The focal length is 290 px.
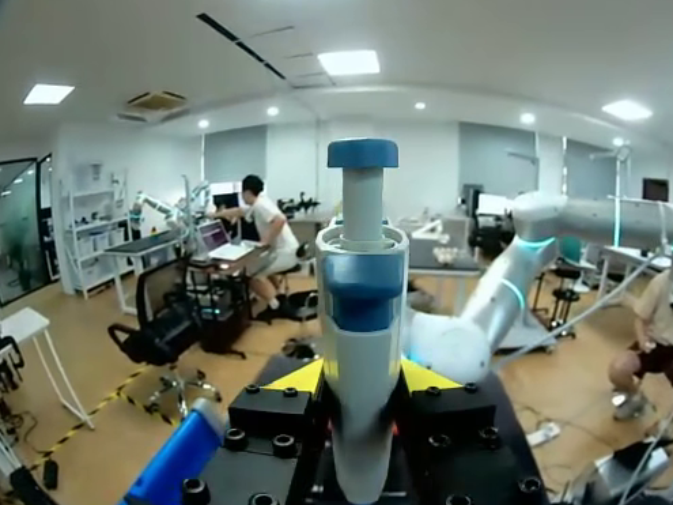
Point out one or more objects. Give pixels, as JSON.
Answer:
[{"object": "pipette", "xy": [362, 321]}]

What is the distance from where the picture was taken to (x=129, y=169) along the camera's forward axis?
3963 millimetres

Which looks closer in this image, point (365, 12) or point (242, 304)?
point (365, 12)

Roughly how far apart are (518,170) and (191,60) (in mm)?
5646

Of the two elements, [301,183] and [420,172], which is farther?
[301,183]

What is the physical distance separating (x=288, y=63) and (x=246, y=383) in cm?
306.6

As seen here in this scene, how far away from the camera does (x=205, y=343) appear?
2.23 metres

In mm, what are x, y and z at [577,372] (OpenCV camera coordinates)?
(1832, 938, 1504)

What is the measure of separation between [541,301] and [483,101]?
2.82 m

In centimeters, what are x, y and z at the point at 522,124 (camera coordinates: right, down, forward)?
(333.0, -234.8, 406.8)

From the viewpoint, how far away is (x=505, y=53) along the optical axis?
1924mm

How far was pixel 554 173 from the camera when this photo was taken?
449.2cm

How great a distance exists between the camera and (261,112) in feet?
14.34

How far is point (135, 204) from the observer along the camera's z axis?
7.181 feet

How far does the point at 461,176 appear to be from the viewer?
492.3 cm

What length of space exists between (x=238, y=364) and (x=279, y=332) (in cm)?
57.3

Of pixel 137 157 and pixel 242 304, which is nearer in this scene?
pixel 242 304

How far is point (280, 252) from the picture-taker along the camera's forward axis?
8.828 feet
